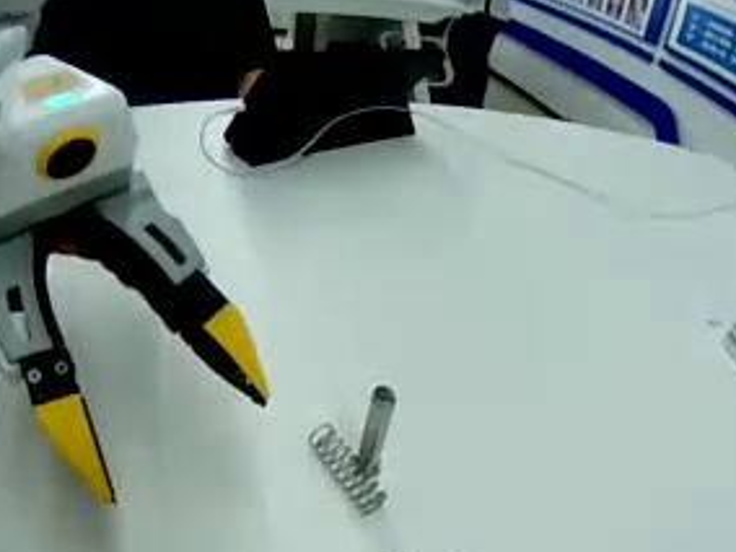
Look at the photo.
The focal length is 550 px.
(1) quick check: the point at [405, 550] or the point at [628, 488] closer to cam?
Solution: The point at [405, 550].
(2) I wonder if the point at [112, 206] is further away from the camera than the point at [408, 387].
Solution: No.
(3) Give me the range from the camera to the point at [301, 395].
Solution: 30.8 centimeters.
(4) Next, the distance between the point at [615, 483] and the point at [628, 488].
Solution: 1.0 centimeters.
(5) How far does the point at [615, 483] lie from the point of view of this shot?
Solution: 28.7 centimeters.
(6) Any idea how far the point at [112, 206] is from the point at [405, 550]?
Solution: 21.7 centimeters.
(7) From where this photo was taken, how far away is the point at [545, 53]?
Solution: 334.9 centimeters.
